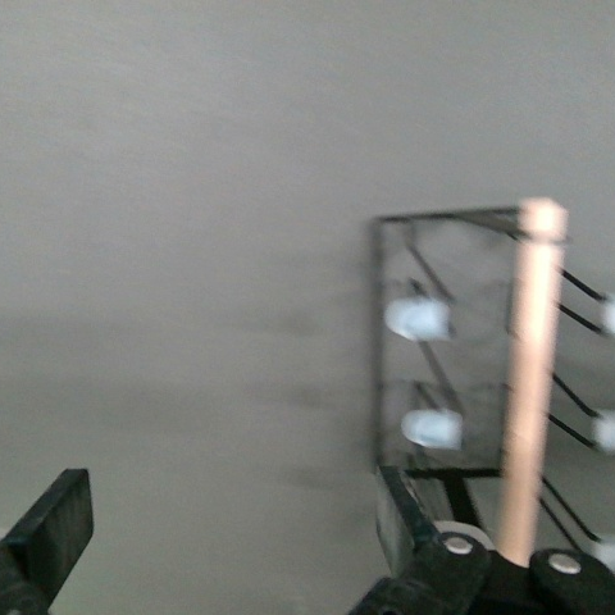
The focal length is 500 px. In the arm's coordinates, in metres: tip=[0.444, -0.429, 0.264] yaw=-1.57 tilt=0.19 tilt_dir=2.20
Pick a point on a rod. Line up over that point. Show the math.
Rod: at (542, 218)
Where the gripper would land: (302, 322)
Error right in the image ≈ 0.127 m
Error up in the image ≈ 0.088 m
Image right, in the arm's axes = (cos(yaw), sin(yaw)) = (cos(-1.57), sin(-1.57)) = (0.001, -1.000)
Image up, in the arm's axes = (-sin(yaw), cos(yaw)) = (1.000, 0.001)
Move = error right * image right + error up * image up = 0.127 * (0.001, -1.000) + 0.088 * (1.000, 0.001) = (0.088, -0.127) m
New position = tip + move = (0.444, -0.429) + (0.088, -0.127) = (0.532, -0.556) m
Length of the move = sqrt(0.088^2 + (-0.127)^2) = 0.155 m
Lined up before the move (within 0.02 m)? 0.155 >= 0.02, so no
